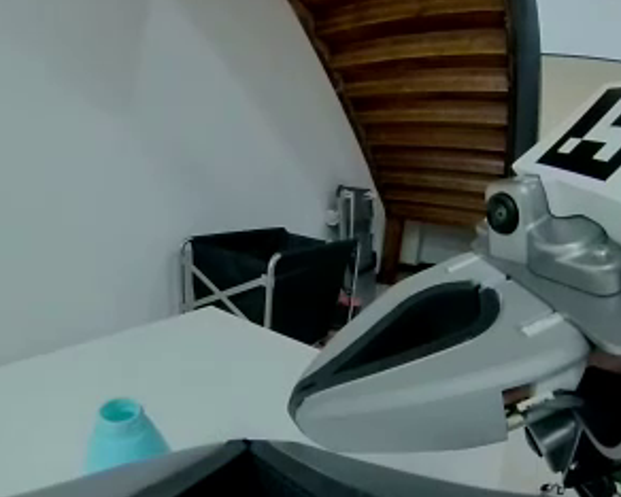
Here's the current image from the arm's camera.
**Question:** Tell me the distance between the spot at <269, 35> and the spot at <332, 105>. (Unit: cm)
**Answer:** 79.9

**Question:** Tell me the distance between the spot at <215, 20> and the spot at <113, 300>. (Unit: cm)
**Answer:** 136.5

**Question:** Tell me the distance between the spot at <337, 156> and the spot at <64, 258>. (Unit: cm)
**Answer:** 204.1

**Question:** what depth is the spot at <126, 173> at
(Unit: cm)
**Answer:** 109.0

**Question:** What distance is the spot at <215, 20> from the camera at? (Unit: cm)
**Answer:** 132.9

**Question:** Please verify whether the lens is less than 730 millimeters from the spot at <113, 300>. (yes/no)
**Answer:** No.

